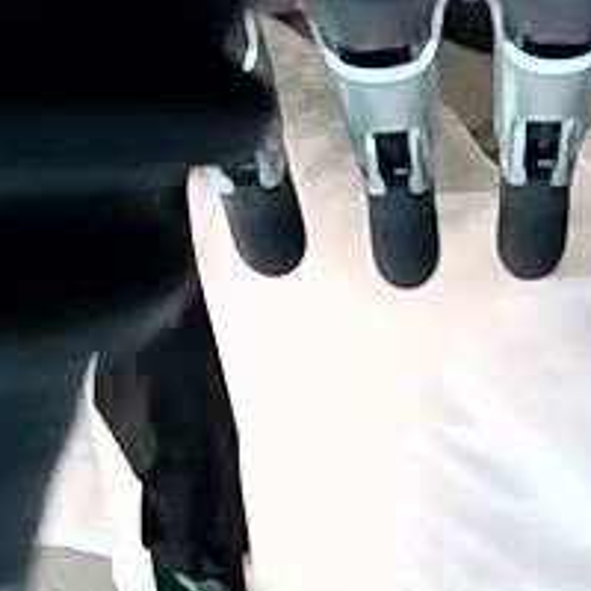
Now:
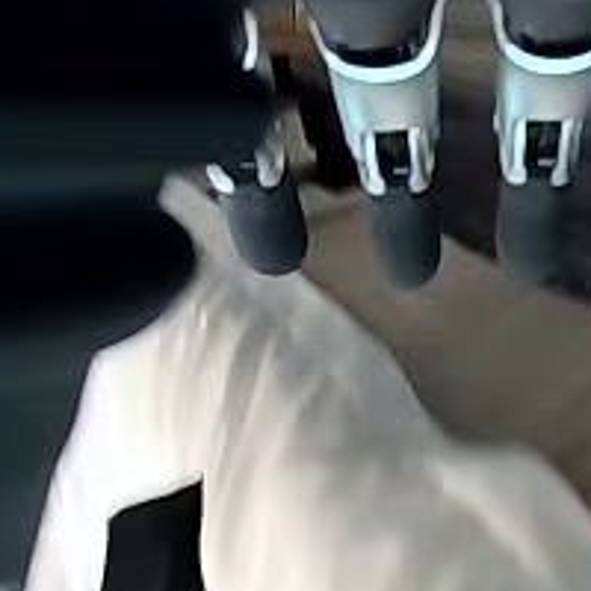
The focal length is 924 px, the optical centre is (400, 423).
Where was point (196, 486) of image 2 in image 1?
hidden
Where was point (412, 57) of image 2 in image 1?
on the gripper
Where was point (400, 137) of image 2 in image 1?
on the gripper
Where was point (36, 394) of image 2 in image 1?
on the gripper
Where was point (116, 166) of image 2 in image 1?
on the gripper
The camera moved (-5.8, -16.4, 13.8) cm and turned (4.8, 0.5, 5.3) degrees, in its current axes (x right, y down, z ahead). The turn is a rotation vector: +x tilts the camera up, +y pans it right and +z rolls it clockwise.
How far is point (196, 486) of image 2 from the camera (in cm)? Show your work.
In image 1: hidden, so can't triangulate
Depth by eye: about 51.5 cm
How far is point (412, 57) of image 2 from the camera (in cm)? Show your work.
In image 1: it moves with the camera, so can't triangulate
Depth by eye: about 12.9 cm
